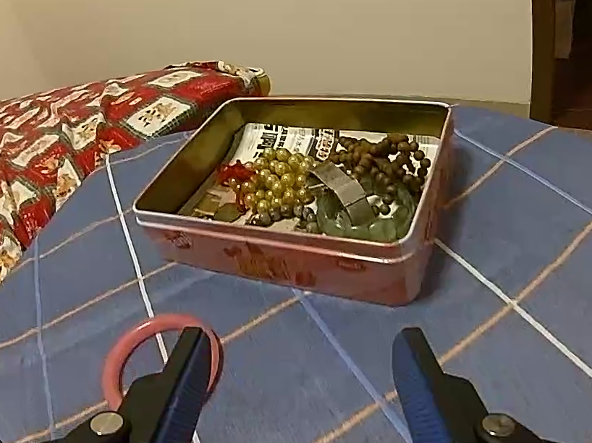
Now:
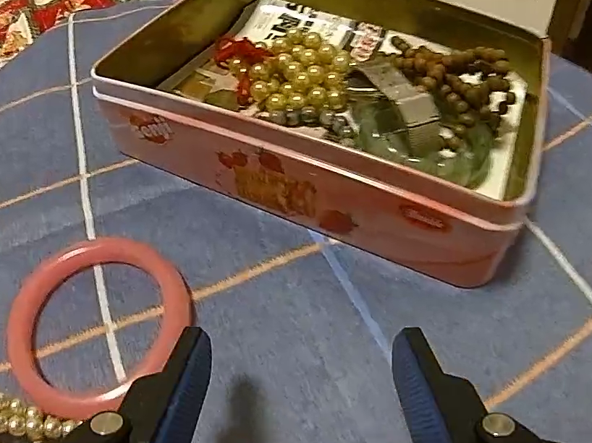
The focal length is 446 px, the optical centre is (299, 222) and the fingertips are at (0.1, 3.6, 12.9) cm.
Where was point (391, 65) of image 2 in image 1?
[334, 163]
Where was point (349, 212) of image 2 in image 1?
[309, 271]
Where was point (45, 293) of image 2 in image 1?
[123, 359]
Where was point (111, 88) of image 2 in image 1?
[147, 217]
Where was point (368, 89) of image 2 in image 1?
[319, 185]
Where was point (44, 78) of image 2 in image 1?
[98, 213]
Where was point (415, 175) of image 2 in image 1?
[335, 241]
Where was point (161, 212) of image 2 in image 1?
[195, 294]
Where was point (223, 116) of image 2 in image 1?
[219, 226]
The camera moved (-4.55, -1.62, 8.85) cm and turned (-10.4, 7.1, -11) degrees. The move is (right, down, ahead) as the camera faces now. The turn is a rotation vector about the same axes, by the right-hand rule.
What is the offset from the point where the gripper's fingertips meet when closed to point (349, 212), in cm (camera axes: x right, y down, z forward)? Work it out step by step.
In image 1: (309, 271)
Lens distortion: small
With the camera's turn undone = (309, 271) rotated by (10.4, -7.1, 11) degrees = (252, 186)
Disparity in x = 252 - 349 = -97 px
Pixels from centre = 252 - 299 = -47 px
Depth = (focal length · move right - pixels from centre · move ahead) / disparity = (446 · (-4.55) - (-47) · 8.85) / (-97) = (-2029.3 - (-415.95)) / (-97) = -1613.35 / (-97) = 16.6 cm
Right of the camera = (x - centre x) · depth / focal length = (349 - 299) · 16.6 / 446 = 1.9 cm
Down from the camera = (y - centre y) · depth / focal length = (212 - 222) · 16.6 / 446 = -0.4 cm
Offset = (right, down, depth) - fingertips = (1.9, -0.4, 16.6) - (0.1, 3.6, 12.9) = (1.8, -4.0, 3.7) cm
Would the fingertips close on that exact spot? no
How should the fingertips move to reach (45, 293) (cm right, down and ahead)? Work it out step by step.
In image 1: (123, 359)
Lens distortion: significant, but it mostly cancels in the depth
With the camera's turn undone = (123, 359) rotated by (10.4, -7.1, 11) degrees = (46, 238)
Disparity in y = 238 - 293 = -55 px
Pixels from centre = 238 - 222 = 16 px
Depth = (focal length · move down - pixels from centre · move ahead) / disparity = (446 · (-1.62) - 16 · 8.85) / (-55) = (-722.52 - 141.6) / (-55) = -864.12 / (-55) = 15.7 cm
Right of the camera ≈ -10.2 cm
Down from the camera ≈ 2.9 cm
Offset = (right, down, depth) - fingertips = (-10.2, 2.9, 15.7) - (0.1, 3.6, 12.9) = (-10.3, -0.7, 2.8) cm
Would the fingertips close on that exact spot? no
